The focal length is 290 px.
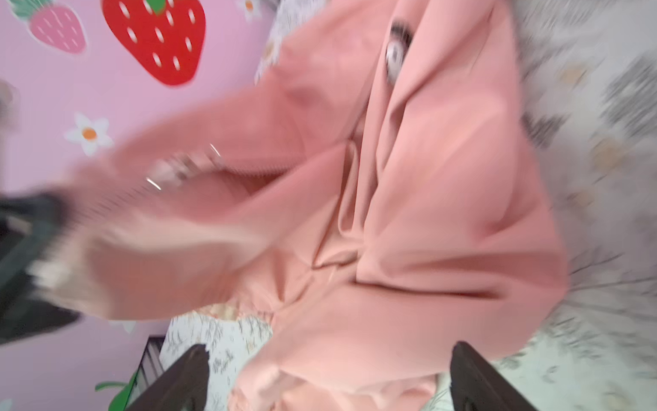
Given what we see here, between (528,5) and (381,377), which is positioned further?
(528,5)

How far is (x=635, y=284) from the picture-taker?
0.150 m

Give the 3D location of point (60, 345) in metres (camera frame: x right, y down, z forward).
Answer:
(-0.462, 0.226, 0.504)

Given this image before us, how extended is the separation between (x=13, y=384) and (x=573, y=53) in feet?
2.696

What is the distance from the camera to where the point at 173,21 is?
55.0 centimetres

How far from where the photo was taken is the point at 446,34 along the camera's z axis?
184 millimetres

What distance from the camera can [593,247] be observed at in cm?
16.7

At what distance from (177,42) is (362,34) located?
0.451 meters

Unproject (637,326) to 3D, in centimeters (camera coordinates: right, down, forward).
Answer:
(15.6, 5.7, 14.6)

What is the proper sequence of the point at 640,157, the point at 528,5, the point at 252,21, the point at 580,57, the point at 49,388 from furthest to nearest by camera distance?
the point at 252,21 → the point at 49,388 → the point at 528,5 → the point at 580,57 → the point at 640,157

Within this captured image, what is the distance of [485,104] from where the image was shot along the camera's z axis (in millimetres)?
163

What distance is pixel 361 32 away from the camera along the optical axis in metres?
0.289

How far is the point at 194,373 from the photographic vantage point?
89mm

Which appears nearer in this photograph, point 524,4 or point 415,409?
point 415,409

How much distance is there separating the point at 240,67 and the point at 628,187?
67.1 centimetres

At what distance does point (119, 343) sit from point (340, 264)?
55.5 cm

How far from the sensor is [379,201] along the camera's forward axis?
19.3cm

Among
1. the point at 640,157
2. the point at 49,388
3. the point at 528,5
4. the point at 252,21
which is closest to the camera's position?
the point at 640,157

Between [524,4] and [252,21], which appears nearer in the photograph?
[524,4]

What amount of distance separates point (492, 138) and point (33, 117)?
62.9 cm

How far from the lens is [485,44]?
0.622ft

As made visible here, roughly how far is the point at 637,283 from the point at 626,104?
10.0 cm

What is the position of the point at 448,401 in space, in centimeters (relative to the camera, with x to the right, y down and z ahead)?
(3.1, 4.7, 7.5)
